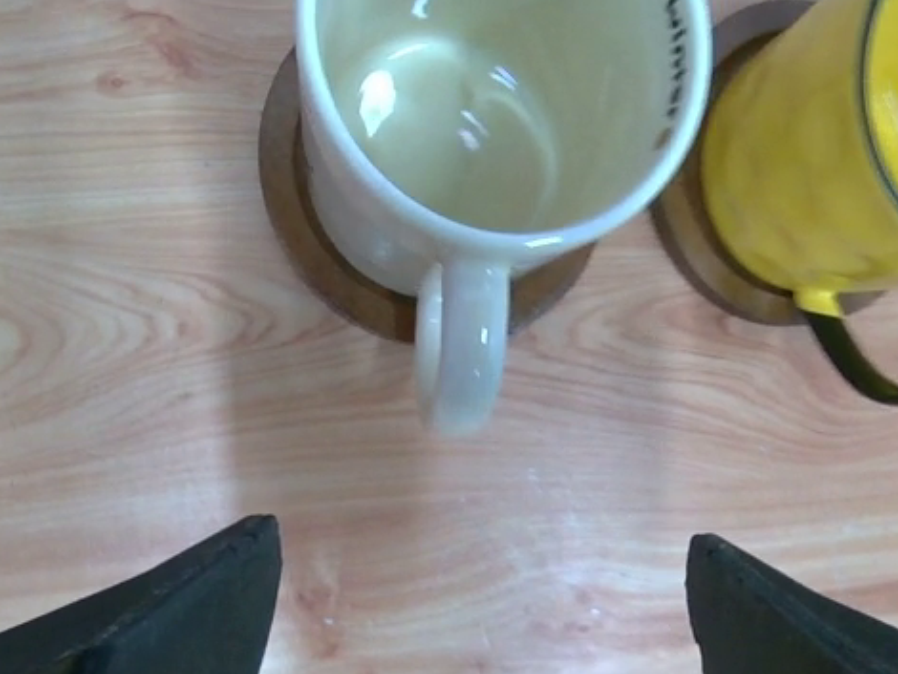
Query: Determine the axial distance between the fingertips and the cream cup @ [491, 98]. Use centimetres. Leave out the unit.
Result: 15.0
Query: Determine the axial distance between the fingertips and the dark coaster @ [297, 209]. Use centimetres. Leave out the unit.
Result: 11.5
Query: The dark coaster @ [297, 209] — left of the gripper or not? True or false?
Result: true
